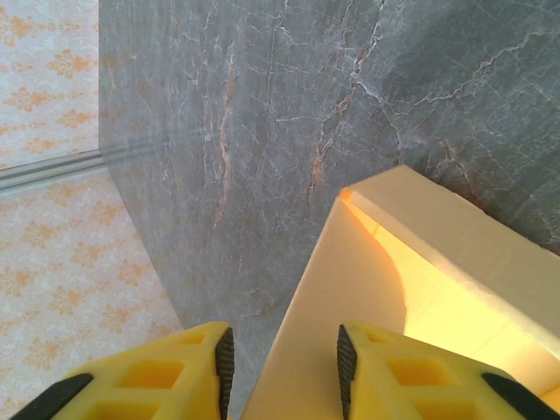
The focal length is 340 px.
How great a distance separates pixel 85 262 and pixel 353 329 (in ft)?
2.389

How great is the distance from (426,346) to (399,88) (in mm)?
117

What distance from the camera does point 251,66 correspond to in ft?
0.749

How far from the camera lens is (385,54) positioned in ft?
0.500

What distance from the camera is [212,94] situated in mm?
280

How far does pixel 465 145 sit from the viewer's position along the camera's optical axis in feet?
0.457

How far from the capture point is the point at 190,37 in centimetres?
27.6

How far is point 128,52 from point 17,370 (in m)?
0.561

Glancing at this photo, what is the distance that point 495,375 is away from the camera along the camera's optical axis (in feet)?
0.203

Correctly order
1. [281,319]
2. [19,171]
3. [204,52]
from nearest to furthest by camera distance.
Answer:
[204,52], [281,319], [19,171]

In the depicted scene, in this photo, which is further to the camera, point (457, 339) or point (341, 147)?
point (341, 147)

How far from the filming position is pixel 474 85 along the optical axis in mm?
129

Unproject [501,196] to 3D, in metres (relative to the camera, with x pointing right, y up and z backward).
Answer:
(0.087, 0.004, -0.135)

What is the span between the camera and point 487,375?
0.203 ft

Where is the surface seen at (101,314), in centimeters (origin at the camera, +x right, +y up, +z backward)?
(-35.3, -20.8, -65.6)

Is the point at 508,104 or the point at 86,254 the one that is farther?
the point at 86,254

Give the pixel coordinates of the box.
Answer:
(346, 290)

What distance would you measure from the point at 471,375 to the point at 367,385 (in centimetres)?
1.9
